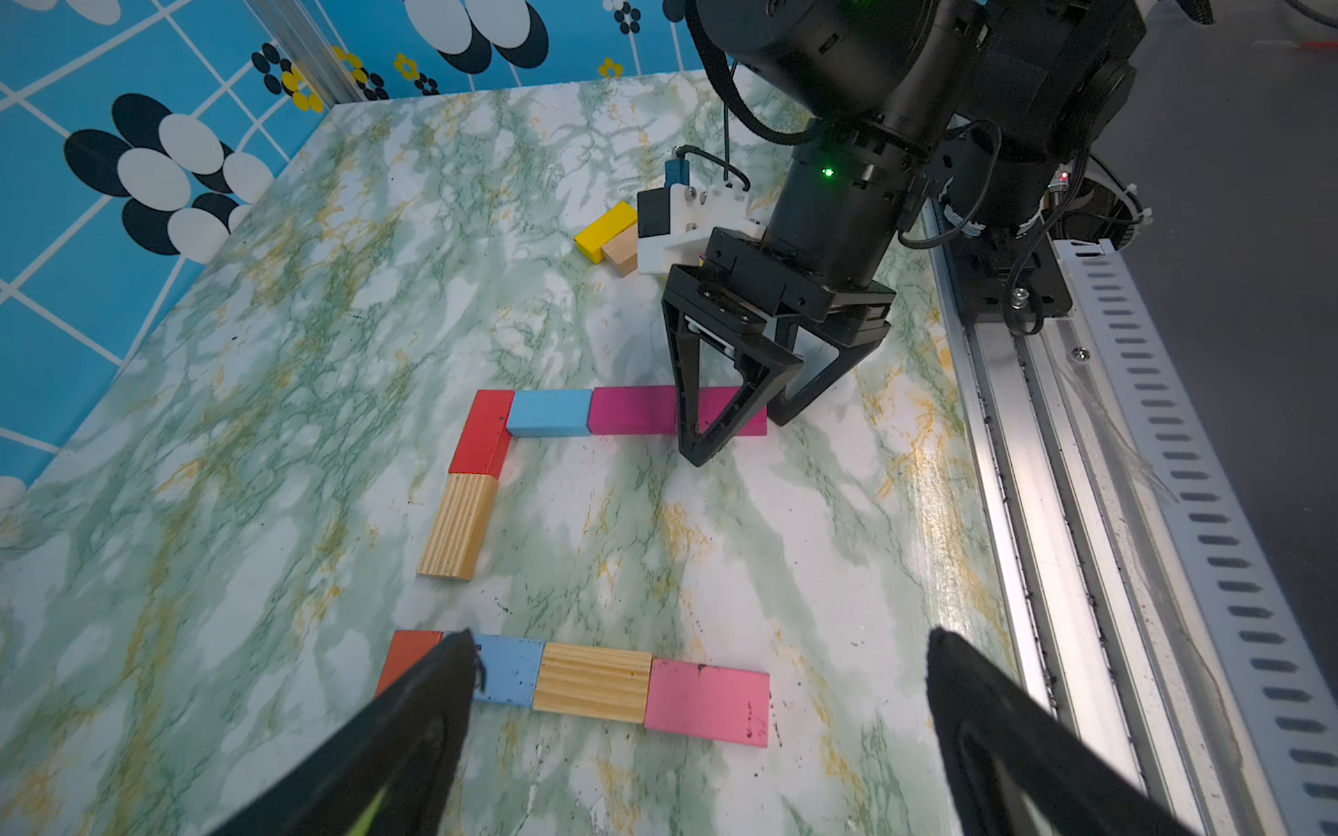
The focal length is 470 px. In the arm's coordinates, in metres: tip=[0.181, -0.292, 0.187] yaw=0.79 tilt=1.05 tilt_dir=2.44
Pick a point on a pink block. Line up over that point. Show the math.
Pink block: at (703, 701)
Going straight down, the gripper lands at: (739, 693)
Error right in the picture ≈ -0.018 m
Error up in the picture ≈ -0.003 m
Picture right, in the arm's axes = (cos(yaw), sin(yaw)) = (cos(0.79), sin(0.79)) = (0.704, 0.710)
Picture up, in the arm's axes = (-sin(yaw), cos(yaw)) = (-0.710, 0.704)
Move = error right × picture right + error up × picture up = -0.018 × (0.704, 0.710) + (-0.003) × (-0.710, 0.704) = (-0.011, -0.015) m
Target = tip + move = (0.181, -0.292) + (-0.011, -0.015) = (0.170, -0.307) m
Length of the move = √((-0.011)² + (-0.015)²) = 0.019 m
Already lined up (within 0.02 m)? 0.019 < 0.02, so yes
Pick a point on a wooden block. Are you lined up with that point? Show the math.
Wooden block: at (592, 680)
Going straight down, the gripper lands at: (739, 693)
Error right in the picture ≈ -0.075 m
Error up in the picture ≈ 0.006 m
Picture right, in the arm's axes = (cos(yaw), sin(yaw)) = (cos(0.79), sin(0.79)) = (0.704, 0.710)
Picture up, in the arm's axes = (-sin(yaw), cos(yaw)) = (-0.710, 0.704)
Move = error right × picture right + error up × picture up = -0.075 × (0.704, 0.710) + 0.006 × (-0.710, 0.704) = (-0.057, -0.049) m
Target = tip + move = (0.181, -0.292) + (-0.057, -0.049) = (0.124, -0.341) m
Length of the move = √((-0.057)² + (-0.049)²) = 0.075 m
Lined up (within 0.02 m)? 0.075 ≥ 0.02, so no
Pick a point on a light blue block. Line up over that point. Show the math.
Light blue block: at (550, 413)
Going straight down, the gripper lands at: (739, 693)
Error right in the picture ≈ -0.119 m
Error up in the picture ≈ 0.158 m
Picture right, in the arm's axes = (cos(yaw), sin(yaw)) = (cos(0.79), sin(0.79)) = (0.704, 0.710)
Picture up, in the arm's axes = (-sin(yaw), cos(yaw)) = (-0.710, 0.704)
Move = error right × picture right + error up × picture up = -0.119 × (0.704, 0.710) + 0.158 × (-0.710, 0.704) = (-0.196, 0.027) m
Target = tip + move = (0.181, -0.292) + (-0.196, 0.027) = (-0.015, -0.265) m
Length of the move = √((-0.196)² + 0.027²) = 0.198 m
Already lined up (within 0.02 m)? 0.198 ≥ 0.02, so no
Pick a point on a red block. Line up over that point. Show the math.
Red block: at (485, 439)
Going straight down, the gripper lands at: (739, 693)
Error right in the picture ≈ -0.163 m
Error up in the picture ≈ 0.141 m
Picture right, in the arm's axes = (cos(yaw), sin(yaw)) = (cos(0.79), sin(0.79)) = (0.704, 0.710)
Picture up, in the arm's axes = (-sin(yaw), cos(yaw)) = (-0.710, 0.704)
Move = error right × picture right + error up × picture up = -0.163 × (0.704, 0.710) + 0.141 × (-0.710, 0.704) = (-0.215, -0.016) m
Target = tip + move = (0.181, -0.292) + (-0.215, -0.016) = (-0.034, -0.308) m
Length of the move = √((-0.215)² + (-0.016)²) = 0.216 m
Already lined up (within 0.02 m)? 0.216 ≥ 0.02, so no
